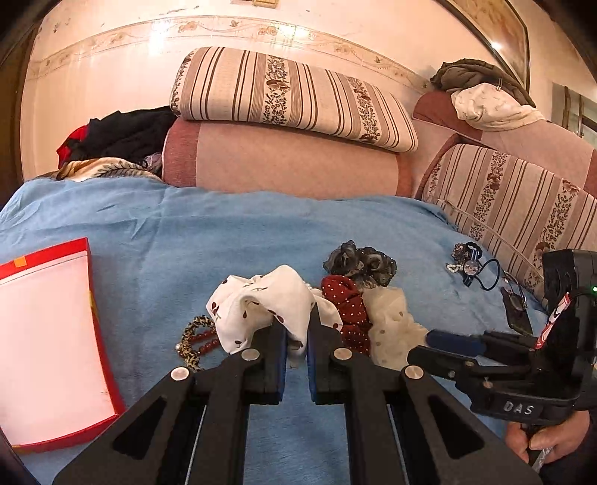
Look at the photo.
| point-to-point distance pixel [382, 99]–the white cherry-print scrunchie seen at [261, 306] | 0.816 m |
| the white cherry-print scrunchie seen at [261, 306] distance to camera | 0.093 m |
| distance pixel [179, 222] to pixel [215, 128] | 0.308 m |
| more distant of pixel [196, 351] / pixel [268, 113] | pixel [268, 113] |
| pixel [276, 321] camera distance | 0.092 m |
